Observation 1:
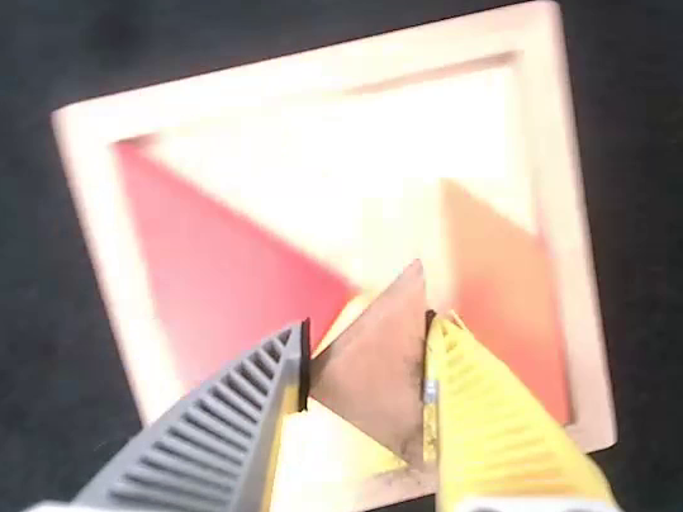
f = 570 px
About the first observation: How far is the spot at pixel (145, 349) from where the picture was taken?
The camera is 15.3 centimetres from the spot at pixel (145, 349).
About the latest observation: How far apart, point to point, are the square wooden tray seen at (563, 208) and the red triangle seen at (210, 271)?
The distance is about 9.4 centimetres.
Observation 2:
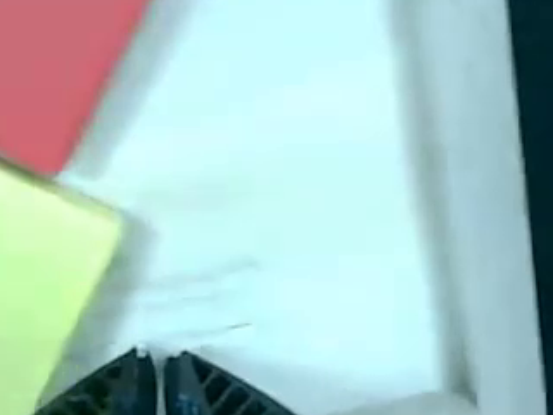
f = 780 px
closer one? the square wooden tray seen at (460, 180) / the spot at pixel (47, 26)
Going with the spot at pixel (47, 26).
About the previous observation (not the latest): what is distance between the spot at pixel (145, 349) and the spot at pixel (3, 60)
Estimated: 8.0 centimetres.
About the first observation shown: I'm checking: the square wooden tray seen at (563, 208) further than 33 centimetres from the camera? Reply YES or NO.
NO
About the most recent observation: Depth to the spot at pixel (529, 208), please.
Estimated at 12.7 centimetres.
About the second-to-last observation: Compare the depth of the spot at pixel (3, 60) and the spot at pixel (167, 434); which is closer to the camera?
That would be the spot at pixel (167, 434).
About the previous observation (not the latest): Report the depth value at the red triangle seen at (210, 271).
15.0 centimetres or so.
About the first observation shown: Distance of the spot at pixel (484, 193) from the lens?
Roughly 15.0 centimetres from the viewpoint.
